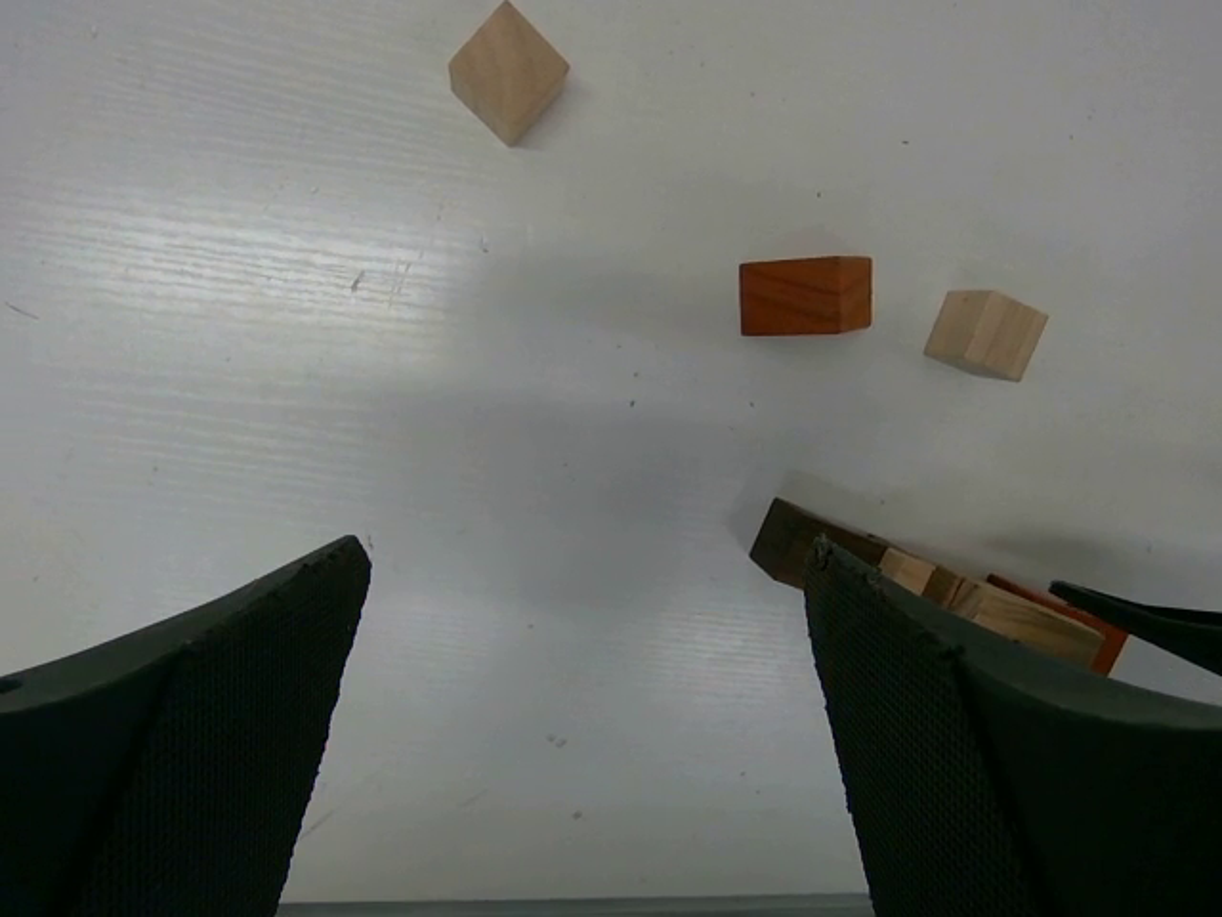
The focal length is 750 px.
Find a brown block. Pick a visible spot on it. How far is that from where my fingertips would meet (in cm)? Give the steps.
Where the fingertips would meet: at (580, 549), depth ≈ 14.9 cm
Brown block: at (506, 75), depth ≈ 25.1 cm
Ahead = object depth − fingertip depth = 25.1 − 14.9 = 10.2 cm
Right of the fingertips ≈ -2.9 cm
Down from the fingertips ≈ -14.8 cm
Straight-line distance = √(ahead² + right² + down²) = √(10.2² + (-2.9)² + (-14.8)²) = 18.2 cm
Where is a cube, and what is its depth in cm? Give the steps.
Location: (986, 335)
Opposite edges: (941, 314), (1032, 353)
Apparent size = √((1032 − 941)² + (353 − 314)²) = 99 px
Real size ≈ 3.9 cm
Depth = focal length × real size ÷ apparent size = 750 × 3.9 ÷ 99 = 29.5 cm
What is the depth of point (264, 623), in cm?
10.9
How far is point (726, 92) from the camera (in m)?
0.292
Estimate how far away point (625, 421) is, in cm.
31.1
